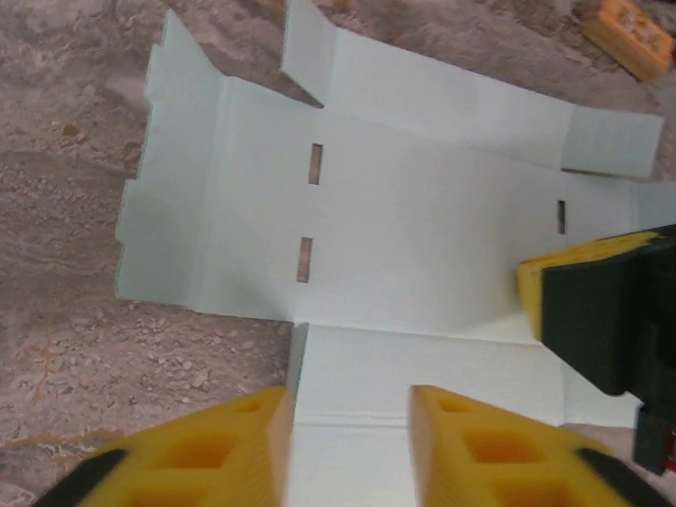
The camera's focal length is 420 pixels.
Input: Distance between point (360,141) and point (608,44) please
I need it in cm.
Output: 19.0
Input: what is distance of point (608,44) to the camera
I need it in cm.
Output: 26.3
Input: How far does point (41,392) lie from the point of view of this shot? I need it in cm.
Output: 14.8
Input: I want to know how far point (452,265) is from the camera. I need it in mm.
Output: 210
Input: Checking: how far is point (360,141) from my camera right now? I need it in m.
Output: 0.202
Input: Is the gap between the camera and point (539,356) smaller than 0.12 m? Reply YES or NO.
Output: NO.
